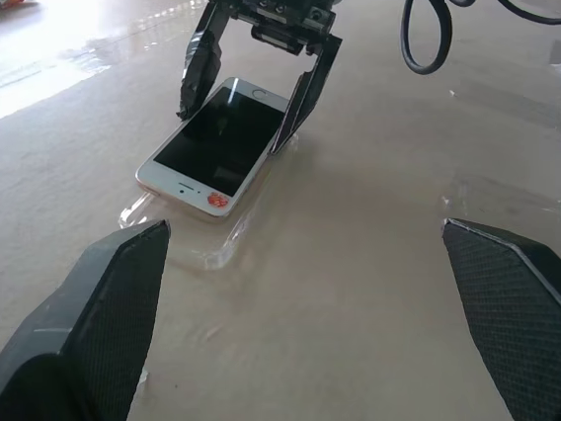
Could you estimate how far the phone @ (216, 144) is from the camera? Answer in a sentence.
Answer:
The phone @ (216, 144) lies at roughly 24.0 cm from the camera.
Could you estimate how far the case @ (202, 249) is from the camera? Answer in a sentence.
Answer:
The case @ (202, 249) lies at roughly 19.1 cm from the camera.
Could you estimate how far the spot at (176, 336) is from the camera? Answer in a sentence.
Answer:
The spot at (176, 336) lies at roughly 15.9 cm from the camera.
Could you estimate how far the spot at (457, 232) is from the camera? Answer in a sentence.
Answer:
The spot at (457, 232) lies at roughly 9.7 cm from the camera.
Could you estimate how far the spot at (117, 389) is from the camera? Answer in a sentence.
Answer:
The spot at (117, 389) lies at roughly 6.8 cm from the camera.
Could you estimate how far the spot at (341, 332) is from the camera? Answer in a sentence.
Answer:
The spot at (341, 332) lies at roughly 16.6 cm from the camera.
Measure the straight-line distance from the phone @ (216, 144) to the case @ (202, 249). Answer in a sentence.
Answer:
The Euclidean distance from the phone @ (216, 144) to the case @ (202, 249) measures 7.7 cm.
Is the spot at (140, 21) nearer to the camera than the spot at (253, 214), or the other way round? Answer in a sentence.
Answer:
Between the spot at (253, 214) and the spot at (140, 21), the one closer to the camera is the spot at (253, 214).
